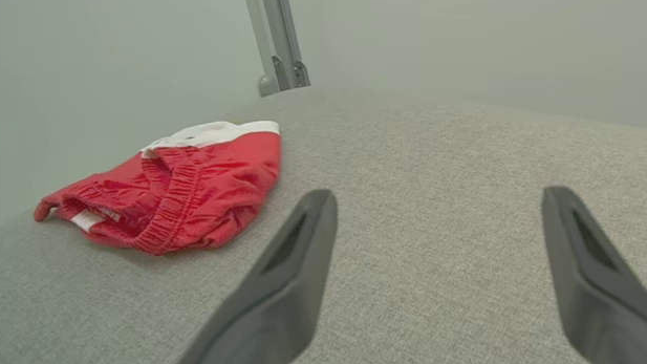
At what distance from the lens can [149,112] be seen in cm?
97.6

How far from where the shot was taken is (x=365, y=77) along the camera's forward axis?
1115 mm

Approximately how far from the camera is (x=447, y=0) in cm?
89.0

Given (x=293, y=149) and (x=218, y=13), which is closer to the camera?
(x=293, y=149)

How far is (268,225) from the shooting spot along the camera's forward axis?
15.43 inches

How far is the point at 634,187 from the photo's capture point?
33.3 cm

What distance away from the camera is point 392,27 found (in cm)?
100.4

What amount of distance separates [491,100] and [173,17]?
58.7cm

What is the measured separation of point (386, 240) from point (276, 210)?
9.9cm

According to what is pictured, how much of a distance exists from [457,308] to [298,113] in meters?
0.36

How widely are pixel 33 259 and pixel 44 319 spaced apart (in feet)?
0.27

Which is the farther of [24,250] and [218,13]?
[218,13]

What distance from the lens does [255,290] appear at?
0.09 meters

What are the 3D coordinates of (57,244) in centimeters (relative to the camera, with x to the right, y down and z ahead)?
(-20.6, 4.9, 44.9)

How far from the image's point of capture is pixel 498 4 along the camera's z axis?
826 millimetres

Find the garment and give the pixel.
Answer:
[175,190]

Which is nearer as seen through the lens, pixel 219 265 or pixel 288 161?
pixel 219 265

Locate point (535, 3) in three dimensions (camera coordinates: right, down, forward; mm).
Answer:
(338, -287, 781)
